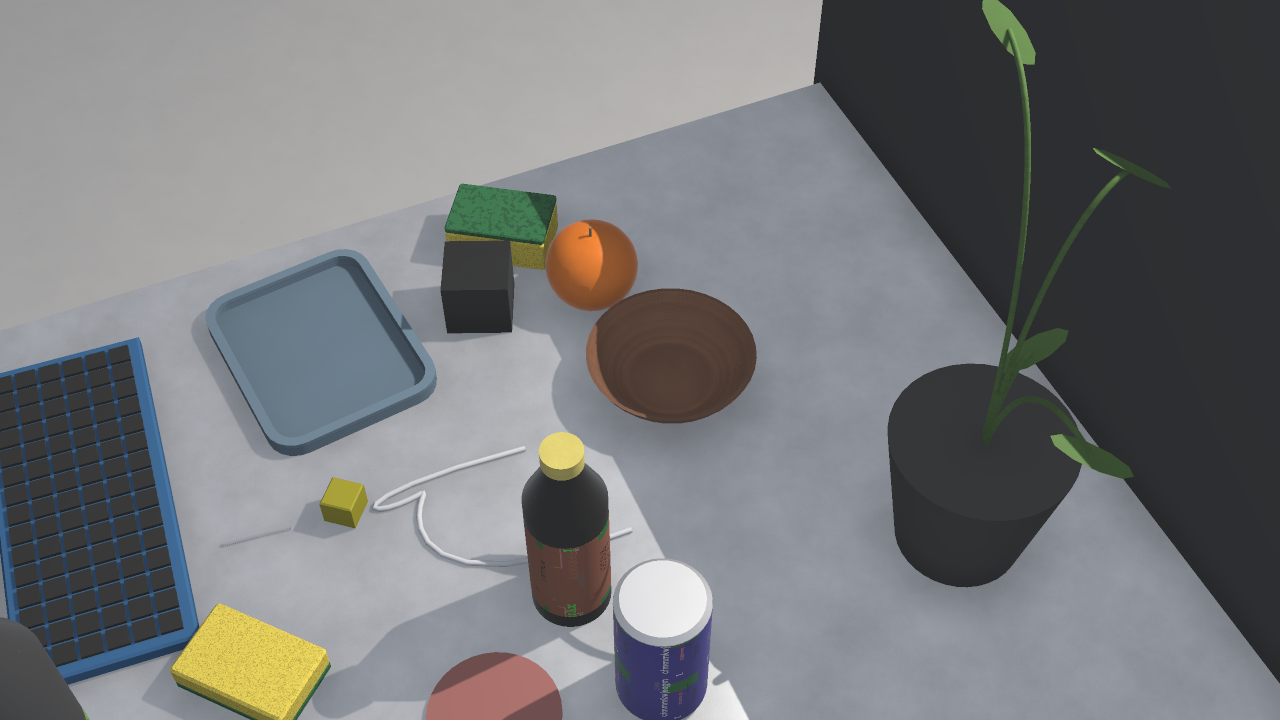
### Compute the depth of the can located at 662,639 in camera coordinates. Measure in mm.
Looks like 994 millimetres.

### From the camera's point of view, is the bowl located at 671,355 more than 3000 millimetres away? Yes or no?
no

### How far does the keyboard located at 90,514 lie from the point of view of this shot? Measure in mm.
It's 1179 millimetres away.

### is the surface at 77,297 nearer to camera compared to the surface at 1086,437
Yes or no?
no

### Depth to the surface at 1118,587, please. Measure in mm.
I'd say 1156 millimetres.

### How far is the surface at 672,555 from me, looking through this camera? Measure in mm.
The depth is 1175 millimetres.

